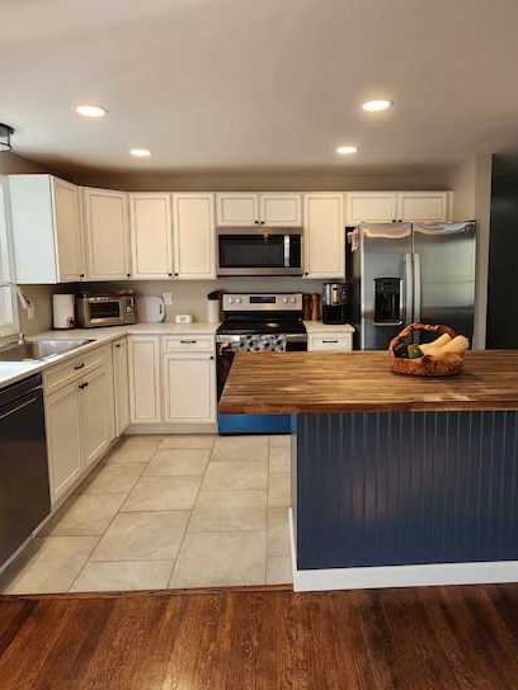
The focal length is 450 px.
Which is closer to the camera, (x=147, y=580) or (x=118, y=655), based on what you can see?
(x=118, y=655)

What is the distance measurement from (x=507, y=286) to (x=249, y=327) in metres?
3.45

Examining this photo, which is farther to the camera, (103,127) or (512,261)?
(512,261)

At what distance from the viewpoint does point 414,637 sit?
1.76m

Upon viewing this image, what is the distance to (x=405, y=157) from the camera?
3587mm

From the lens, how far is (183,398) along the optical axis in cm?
391

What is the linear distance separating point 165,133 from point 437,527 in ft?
9.07

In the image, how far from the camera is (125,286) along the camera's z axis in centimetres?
446

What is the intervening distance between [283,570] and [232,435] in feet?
5.83

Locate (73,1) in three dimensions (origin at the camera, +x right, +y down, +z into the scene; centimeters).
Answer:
(-63, -116, 145)

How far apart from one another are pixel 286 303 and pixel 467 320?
5.26 feet

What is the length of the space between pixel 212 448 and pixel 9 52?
286 cm

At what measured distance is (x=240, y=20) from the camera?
1.56 m

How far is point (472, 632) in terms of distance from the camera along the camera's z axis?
69.8 inches

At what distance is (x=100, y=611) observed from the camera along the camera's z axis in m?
1.96

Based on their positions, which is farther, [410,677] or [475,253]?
[475,253]

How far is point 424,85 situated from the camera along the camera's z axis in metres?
2.15

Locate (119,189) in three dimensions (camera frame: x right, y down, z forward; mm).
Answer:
(-1347, -1527, 4280)

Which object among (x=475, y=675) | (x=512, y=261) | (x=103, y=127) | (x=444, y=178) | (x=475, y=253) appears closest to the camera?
(x=475, y=675)

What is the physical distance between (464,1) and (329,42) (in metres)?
0.50

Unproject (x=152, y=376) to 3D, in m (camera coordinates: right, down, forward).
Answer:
(-0.91, 0.25, 3.89)

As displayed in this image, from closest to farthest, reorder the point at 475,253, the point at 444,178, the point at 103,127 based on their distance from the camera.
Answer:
the point at 103,127, the point at 475,253, the point at 444,178

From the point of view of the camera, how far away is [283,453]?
11.6ft
